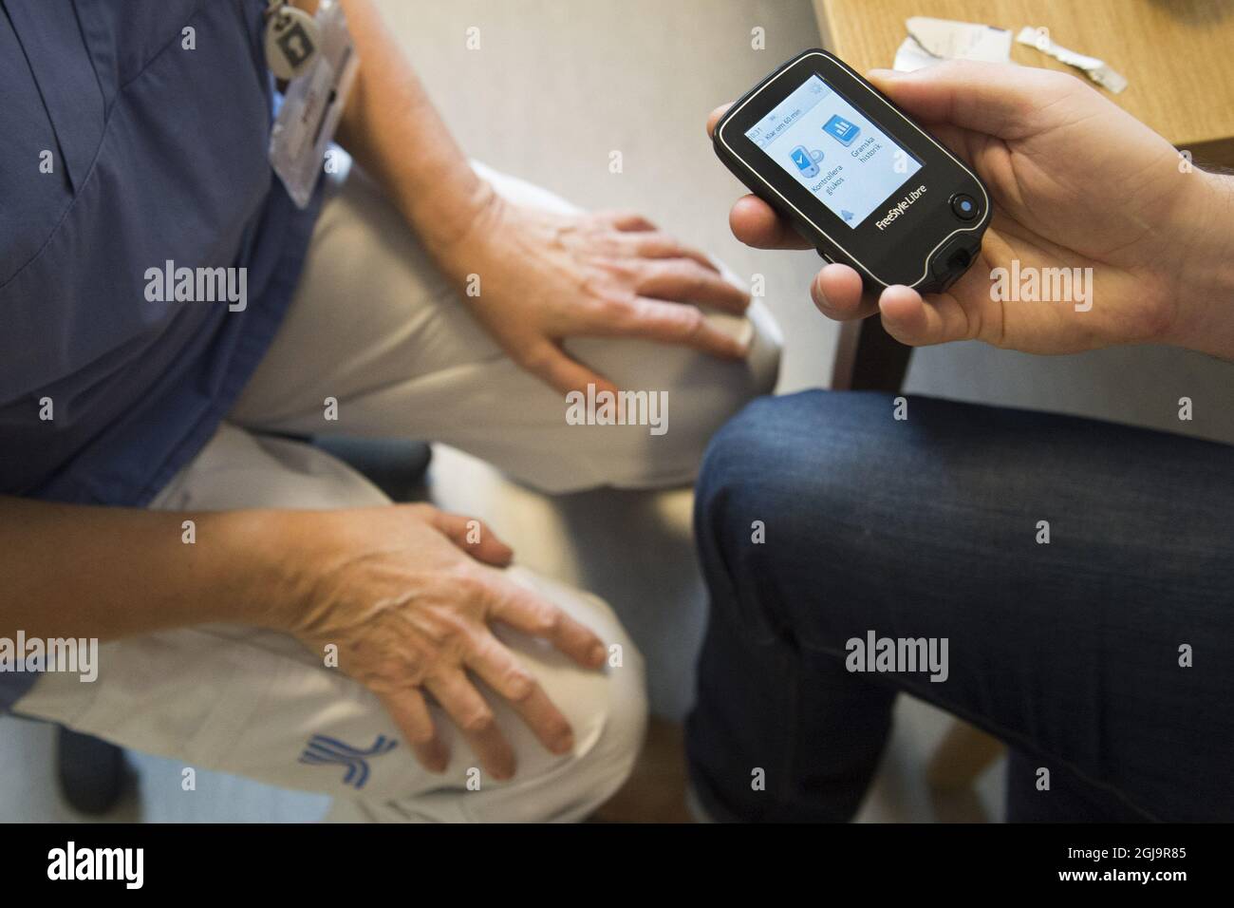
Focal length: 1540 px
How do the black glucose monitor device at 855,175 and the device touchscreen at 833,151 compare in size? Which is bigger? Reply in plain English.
Comparing the black glucose monitor device at 855,175 with the device touchscreen at 833,151 by longest dimension, the larger is the black glucose monitor device.

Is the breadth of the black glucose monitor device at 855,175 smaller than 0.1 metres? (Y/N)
Y

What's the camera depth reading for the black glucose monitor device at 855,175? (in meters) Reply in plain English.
From the lens, the black glucose monitor device at 855,175 is about 0.501 metres away.

